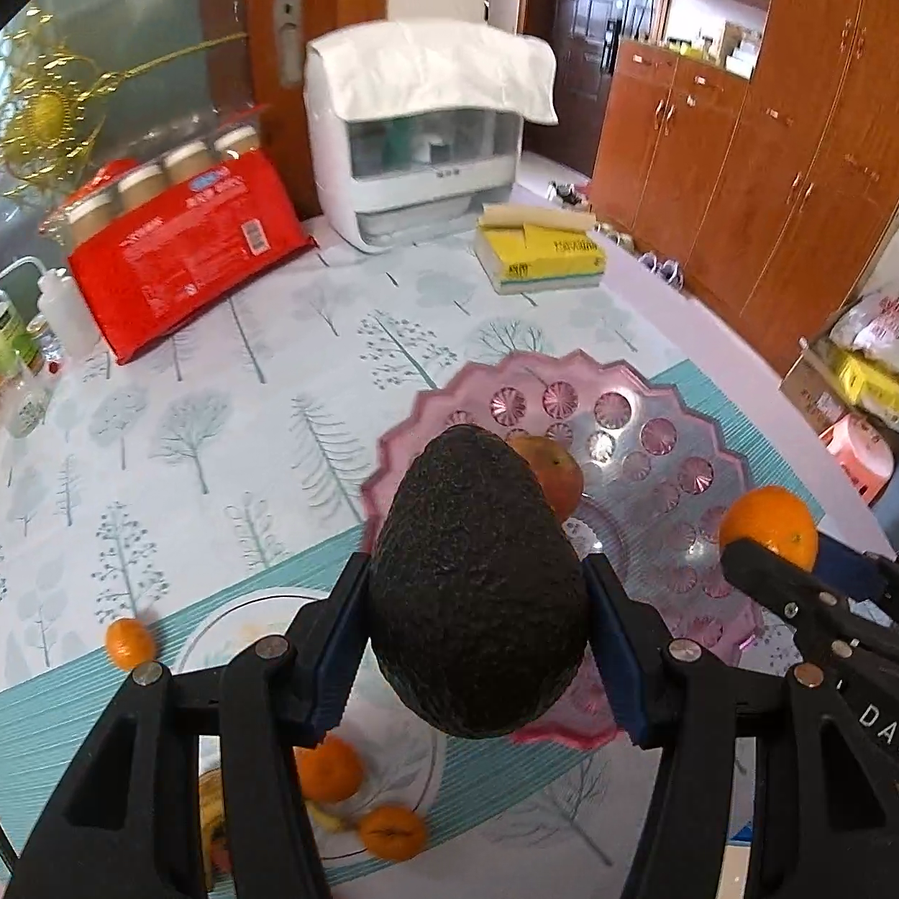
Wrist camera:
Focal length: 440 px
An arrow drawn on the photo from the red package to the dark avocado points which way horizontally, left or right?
Right.
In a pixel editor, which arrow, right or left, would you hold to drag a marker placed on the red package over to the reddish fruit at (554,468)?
Right.
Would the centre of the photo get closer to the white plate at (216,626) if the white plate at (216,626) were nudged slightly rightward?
Yes.
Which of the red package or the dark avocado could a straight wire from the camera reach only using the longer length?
The red package.
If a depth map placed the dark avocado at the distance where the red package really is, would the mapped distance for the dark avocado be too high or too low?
Too high.
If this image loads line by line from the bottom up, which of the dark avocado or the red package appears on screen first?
The dark avocado.
